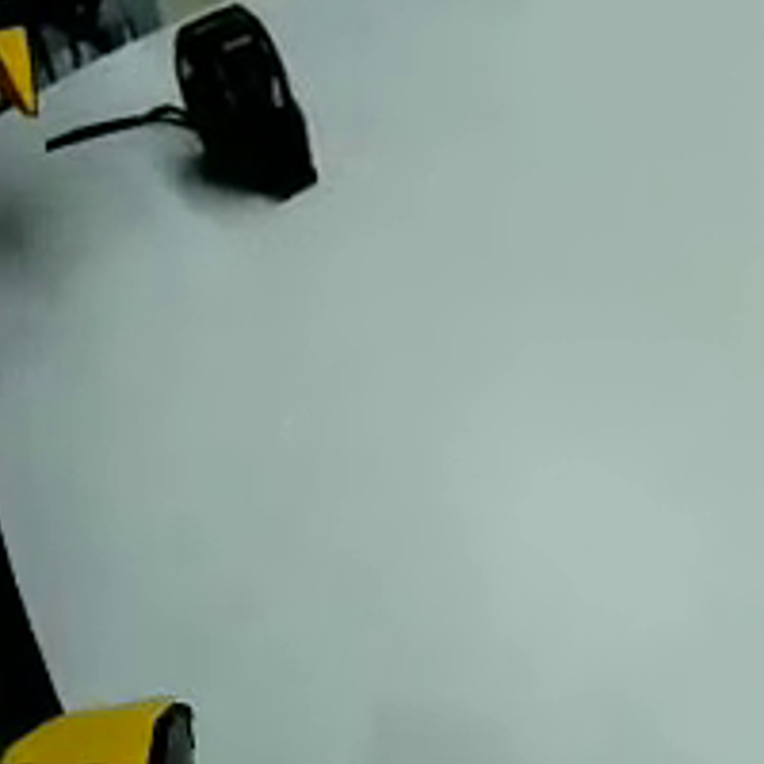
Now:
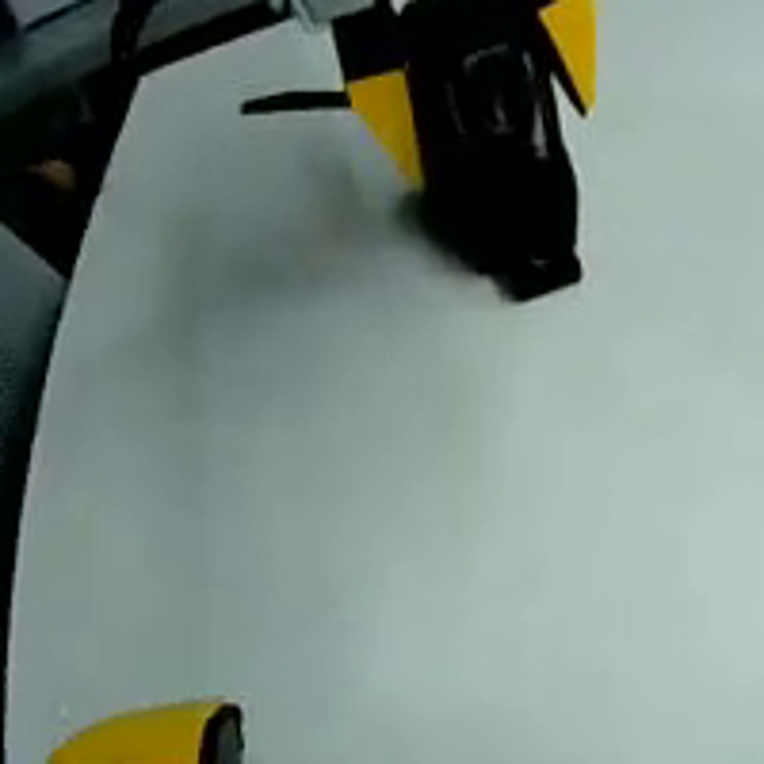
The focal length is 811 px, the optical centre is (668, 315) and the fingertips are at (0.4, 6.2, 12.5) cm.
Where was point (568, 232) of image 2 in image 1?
[307, 154]
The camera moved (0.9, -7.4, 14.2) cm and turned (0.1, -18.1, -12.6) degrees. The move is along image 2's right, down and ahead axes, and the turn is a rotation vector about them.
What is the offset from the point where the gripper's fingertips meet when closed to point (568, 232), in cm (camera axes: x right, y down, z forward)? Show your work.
Same point in image 1: (307, 154)
Lens distortion: too large to triangulate
Depth ≈ 27.0 cm
Right of the camera = (x - centre x) * depth / focal length = (568 - 668) * 27.0 / 811 = -3.3 cm
Down from the camera = (y - centre y) * depth / focal length = (232 - 315) * 27.0 / 811 = -2.8 cm
From the fingertips = (right, down, depth) - fingertips = (-3.3, -2.8, 27.0) - (0.4, 6.2, 12.5) = (-3.7, -9.0, 14.5) cm
Is that point where the fingertips would close? no
